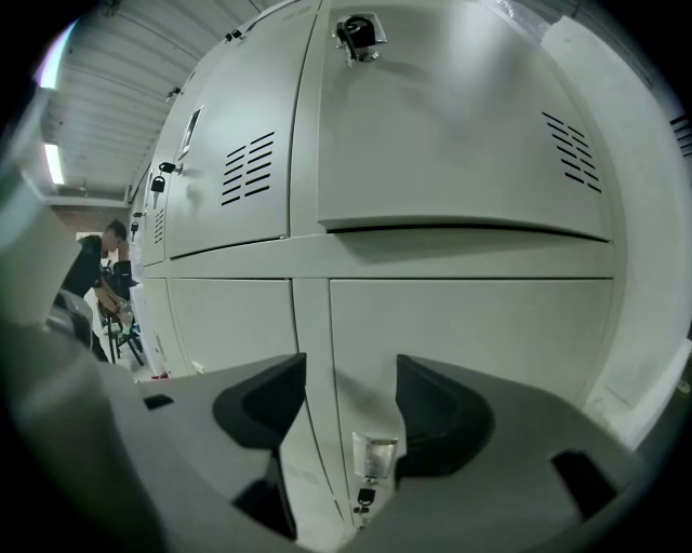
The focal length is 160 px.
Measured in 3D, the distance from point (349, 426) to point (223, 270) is 19.1 cm.
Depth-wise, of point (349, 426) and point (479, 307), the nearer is point (479, 307).
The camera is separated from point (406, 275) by 9.4 cm.
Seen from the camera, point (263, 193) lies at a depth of 11.6 cm.
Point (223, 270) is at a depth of 13.9 cm.
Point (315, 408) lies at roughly 12.8 cm from the camera.
